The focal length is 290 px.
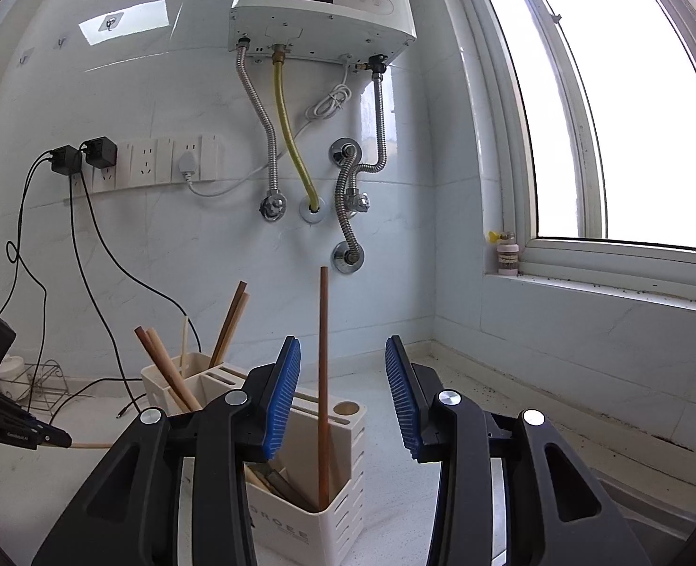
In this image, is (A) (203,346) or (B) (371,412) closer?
(B) (371,412)

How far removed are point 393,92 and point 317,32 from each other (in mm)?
239

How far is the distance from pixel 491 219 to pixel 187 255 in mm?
569

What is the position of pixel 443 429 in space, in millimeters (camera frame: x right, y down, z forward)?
(26, 40, 70)

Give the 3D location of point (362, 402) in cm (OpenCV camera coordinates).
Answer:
(2.7, 21.0, 47.9)

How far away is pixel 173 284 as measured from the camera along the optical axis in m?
0.450

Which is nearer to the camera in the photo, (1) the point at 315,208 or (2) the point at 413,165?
(1) the point at 315,208

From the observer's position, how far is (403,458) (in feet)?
1.087

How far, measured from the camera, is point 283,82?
18.02 inches

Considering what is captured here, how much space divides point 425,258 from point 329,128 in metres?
0.346

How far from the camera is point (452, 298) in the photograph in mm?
600

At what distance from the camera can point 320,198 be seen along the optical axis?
0.525m

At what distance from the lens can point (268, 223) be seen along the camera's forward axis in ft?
1.638

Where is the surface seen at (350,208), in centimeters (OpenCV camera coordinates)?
(0.5, -12.8, 49.2)

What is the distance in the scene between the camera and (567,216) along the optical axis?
0.413 metres

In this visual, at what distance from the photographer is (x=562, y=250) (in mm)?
402

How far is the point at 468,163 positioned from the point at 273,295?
0.457 metres

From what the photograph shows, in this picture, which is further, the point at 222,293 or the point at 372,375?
the point at 372,375

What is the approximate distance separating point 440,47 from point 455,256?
50.5 cm

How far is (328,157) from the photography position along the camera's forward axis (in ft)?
1.706

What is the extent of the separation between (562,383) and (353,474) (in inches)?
14.87
